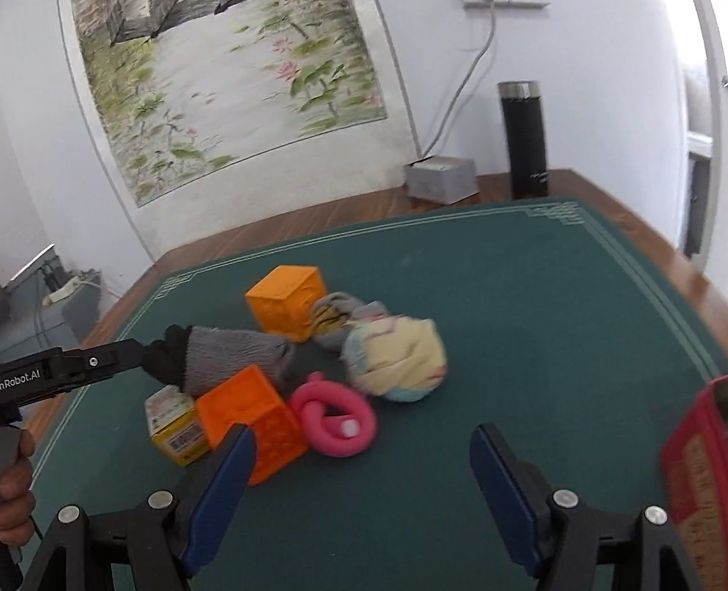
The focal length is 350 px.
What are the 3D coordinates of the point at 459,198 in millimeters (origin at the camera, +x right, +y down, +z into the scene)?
(157, -163, 549)

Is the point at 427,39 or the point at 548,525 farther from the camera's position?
the point at 427,39

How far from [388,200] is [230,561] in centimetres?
59.6

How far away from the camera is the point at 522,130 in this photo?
0.466m

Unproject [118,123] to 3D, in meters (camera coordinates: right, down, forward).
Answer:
(-0.585, -0.440, 0.618)

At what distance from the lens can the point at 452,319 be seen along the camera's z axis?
0.302 m

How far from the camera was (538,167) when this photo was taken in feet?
1.612

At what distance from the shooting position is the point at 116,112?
601 millimetres

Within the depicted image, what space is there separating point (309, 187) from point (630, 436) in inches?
27.37

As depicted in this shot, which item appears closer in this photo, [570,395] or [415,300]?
[570,395]

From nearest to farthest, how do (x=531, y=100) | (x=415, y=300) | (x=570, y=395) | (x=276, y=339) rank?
(x=570, y=395) → (x=276, y=339) → (x=415, y=300) → (x=531, y=100)

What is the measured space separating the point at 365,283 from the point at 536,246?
0.205 metres

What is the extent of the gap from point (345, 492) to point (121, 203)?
0.912m

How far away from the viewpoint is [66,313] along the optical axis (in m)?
0.760

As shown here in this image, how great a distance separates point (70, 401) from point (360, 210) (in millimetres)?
577

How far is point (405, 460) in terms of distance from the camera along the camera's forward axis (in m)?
0.200

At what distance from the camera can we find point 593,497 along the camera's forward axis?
14.1 cm

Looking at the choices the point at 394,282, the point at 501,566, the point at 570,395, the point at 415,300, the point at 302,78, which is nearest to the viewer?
the point at 501,566

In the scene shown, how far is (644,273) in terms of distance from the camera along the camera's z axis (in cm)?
28.3

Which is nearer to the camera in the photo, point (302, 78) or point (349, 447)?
point (349, 447)

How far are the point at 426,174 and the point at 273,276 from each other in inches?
13.29

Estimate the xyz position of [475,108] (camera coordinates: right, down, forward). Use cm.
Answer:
(21.3, -37.1, 58.8)

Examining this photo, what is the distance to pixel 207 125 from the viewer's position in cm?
64.0
